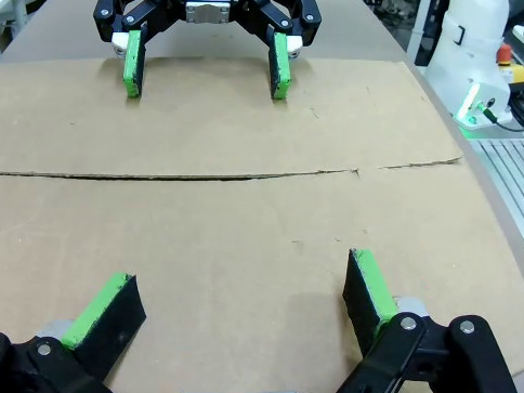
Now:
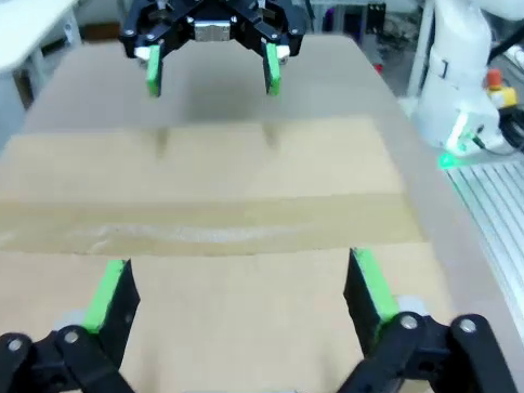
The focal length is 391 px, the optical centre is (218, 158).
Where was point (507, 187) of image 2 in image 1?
[516, 166]
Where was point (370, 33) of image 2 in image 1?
[369, 3]
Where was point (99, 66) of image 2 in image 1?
[84, 10]
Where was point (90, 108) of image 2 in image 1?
[72, 51]
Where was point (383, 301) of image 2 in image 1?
on the gripper
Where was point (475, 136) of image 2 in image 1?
[486, 109]
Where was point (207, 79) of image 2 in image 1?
[204, 25]
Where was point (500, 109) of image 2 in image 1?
[510, 85]
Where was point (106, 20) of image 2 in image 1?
out of view
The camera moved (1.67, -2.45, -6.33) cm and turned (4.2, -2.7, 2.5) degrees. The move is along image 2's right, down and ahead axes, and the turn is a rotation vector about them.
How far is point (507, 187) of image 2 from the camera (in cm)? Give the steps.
In image 1: (516, 166)
Lens distortion: too large to triangulate
Depth ≈ 57.7 cm
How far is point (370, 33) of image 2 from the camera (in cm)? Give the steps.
In image 1: (369, 3)
Lens distortion: too large to triangulate
Depth ≈ 156.7 cm
